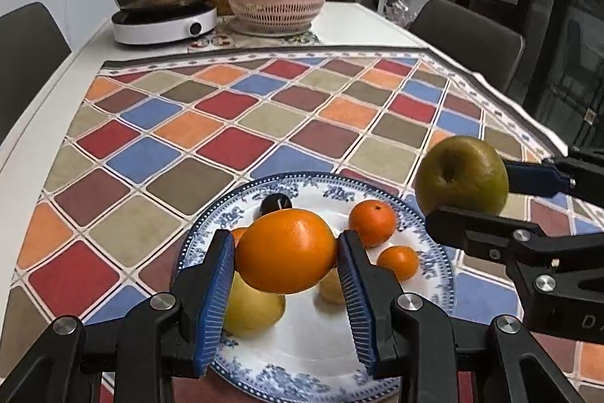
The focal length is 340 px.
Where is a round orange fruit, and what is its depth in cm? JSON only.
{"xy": [286, 250], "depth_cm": 10.4}
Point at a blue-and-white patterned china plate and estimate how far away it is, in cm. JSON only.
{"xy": [289, 379], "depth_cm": 17.8}
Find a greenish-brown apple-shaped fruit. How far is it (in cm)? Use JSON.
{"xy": [462, 182], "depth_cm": 13.5}
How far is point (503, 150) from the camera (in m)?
0.414
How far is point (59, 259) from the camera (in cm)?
24.1
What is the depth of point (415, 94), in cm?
53.0
